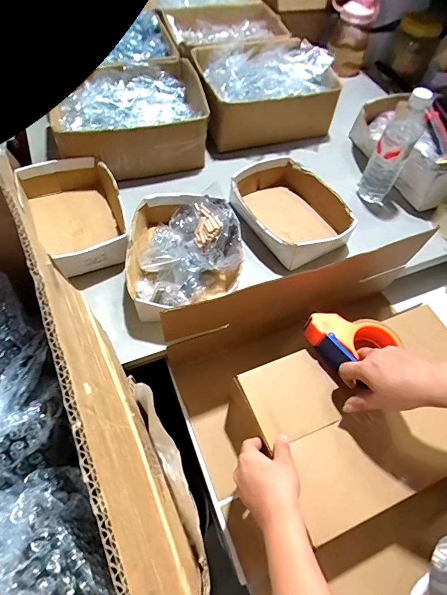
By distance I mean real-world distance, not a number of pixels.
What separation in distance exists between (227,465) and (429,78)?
1511 millimetres

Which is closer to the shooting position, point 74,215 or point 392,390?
point 392,390

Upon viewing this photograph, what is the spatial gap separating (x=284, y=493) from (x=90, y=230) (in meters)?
0.582

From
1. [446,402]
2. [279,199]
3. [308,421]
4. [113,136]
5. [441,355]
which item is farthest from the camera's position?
[279,199]

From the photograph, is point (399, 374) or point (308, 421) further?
point (308, 421)

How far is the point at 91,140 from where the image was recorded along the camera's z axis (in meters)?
0.703

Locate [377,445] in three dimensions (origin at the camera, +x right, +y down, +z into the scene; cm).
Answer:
(21.7, 20.8, 48.6)

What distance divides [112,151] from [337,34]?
1058 millimetres

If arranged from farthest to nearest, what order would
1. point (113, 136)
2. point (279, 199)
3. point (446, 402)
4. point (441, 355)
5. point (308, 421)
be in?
1. point (279, 199)
2. point (113, 136)
3. point (441, 355)
4. point (308, 421)
5. point (446, 402)

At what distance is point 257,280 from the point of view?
0.694 m

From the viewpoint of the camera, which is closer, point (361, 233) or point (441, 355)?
point (441, 355)

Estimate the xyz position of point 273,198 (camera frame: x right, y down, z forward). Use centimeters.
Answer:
(11.4, -22.7, 78.8)

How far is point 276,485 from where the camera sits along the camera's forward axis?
398 mm

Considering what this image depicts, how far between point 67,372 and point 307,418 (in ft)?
1.289

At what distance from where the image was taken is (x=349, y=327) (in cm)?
53.1

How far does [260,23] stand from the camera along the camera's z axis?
1.161 m

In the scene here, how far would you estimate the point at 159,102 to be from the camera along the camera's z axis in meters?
0.841

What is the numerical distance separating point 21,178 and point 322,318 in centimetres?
64.3

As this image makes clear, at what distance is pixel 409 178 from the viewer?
76.9cm

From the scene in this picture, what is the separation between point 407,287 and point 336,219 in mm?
305

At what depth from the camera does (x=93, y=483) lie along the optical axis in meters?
0.177

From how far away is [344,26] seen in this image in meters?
1.265

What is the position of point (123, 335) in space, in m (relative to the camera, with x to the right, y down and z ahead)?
(-0.168, 0.063, 0.582)
